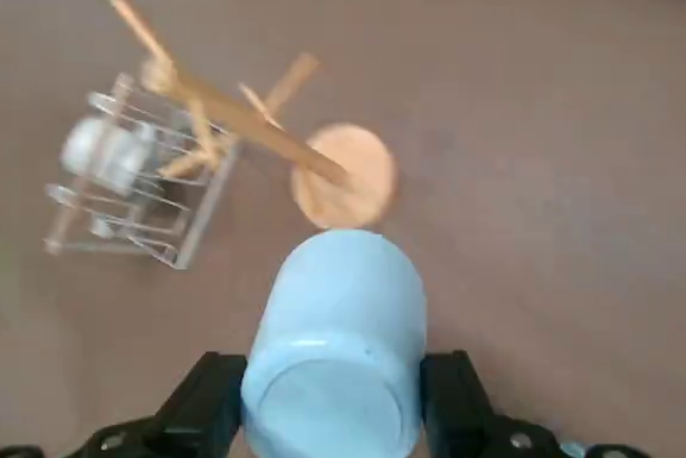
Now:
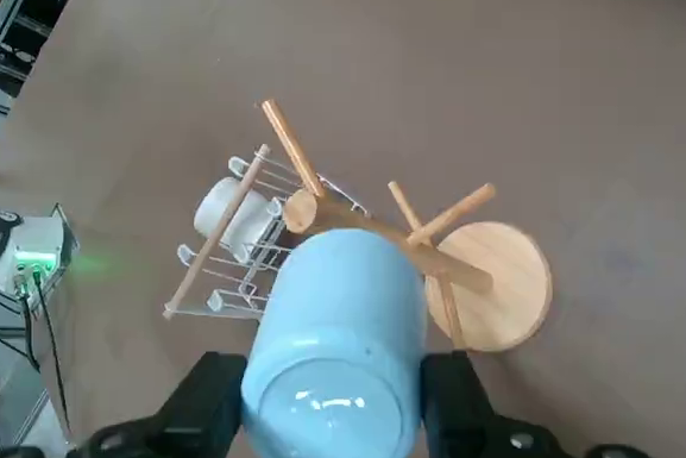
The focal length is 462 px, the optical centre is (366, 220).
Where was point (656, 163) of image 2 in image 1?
[459, 63]
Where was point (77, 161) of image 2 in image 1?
out of view
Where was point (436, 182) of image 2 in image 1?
[294, 105]
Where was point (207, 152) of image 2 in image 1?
[67, 113]
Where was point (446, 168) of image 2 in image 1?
[300, 91]
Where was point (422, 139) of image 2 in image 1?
[277, 70]
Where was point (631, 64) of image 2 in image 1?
out of view
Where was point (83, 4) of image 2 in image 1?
out of view
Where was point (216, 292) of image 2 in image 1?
[100, 220]
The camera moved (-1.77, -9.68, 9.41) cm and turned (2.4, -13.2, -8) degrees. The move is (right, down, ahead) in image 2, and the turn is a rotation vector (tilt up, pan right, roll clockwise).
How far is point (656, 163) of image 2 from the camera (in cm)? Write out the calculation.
Match in image 1: (459, 63)
Lens distortion: small
With the camera's turn undone = (459, 63) rotated by (-2.4, 13.2, 8) degrees = (597, 95)
Parallax in y = 95 − 163 = -68 px
Pixels from centre = 95 − 220 = -125 px
Depth = (focal length × move down − pixels from centre × move ahead) / parallax = (462 × (-9.68) − (-125) × 9.41) / (-68) = (-4472.16 − (-1176.25)) / (-68) = -3295.91 / (-68) = 48.5 cm
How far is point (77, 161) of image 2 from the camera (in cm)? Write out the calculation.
Match in image 1: out of view, so can't triangulate
Depth ≈ 117.2 cm
